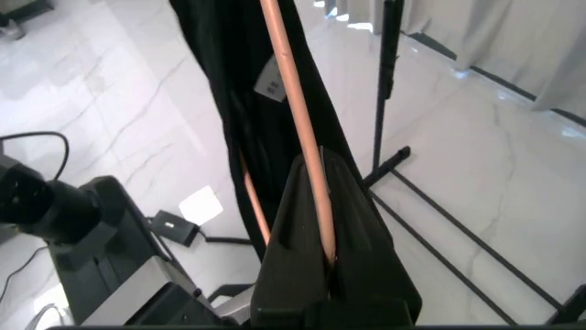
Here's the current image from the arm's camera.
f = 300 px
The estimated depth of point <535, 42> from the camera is 1.24 metres.
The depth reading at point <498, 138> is 1.28 metres.
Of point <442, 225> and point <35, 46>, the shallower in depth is point <442, 225>.
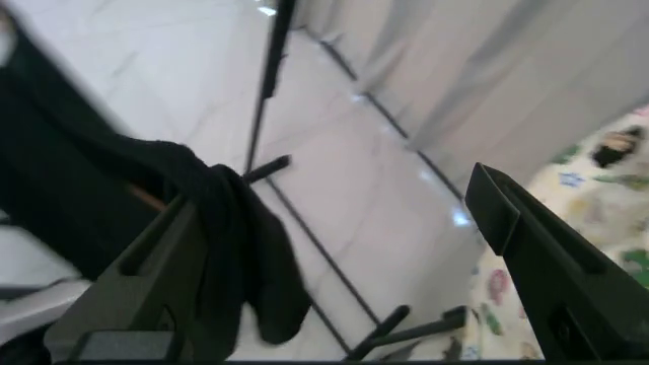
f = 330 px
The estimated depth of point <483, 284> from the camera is 0.53 metres.
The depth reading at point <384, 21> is 1.44 metres.
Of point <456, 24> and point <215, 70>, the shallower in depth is point <456, 24>.
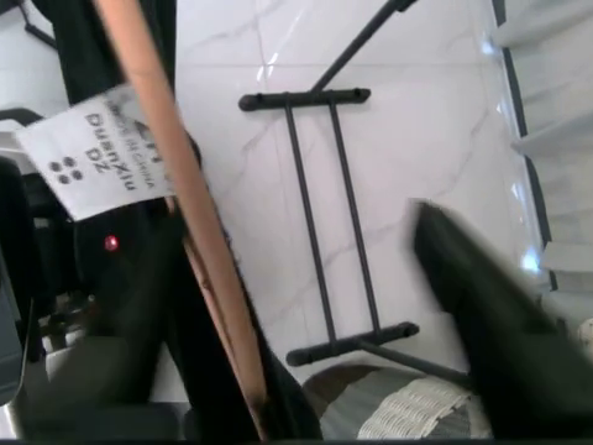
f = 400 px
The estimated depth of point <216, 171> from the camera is 1.10 metres.
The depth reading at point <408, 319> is 1.26 metres.
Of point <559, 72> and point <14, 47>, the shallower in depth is point <14, 47>.
